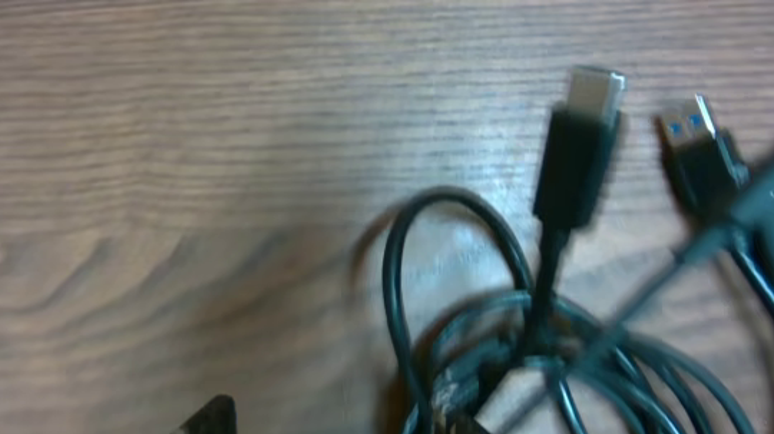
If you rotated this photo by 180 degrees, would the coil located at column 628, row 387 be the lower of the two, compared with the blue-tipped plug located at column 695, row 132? No
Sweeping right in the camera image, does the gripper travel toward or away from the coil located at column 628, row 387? Toward
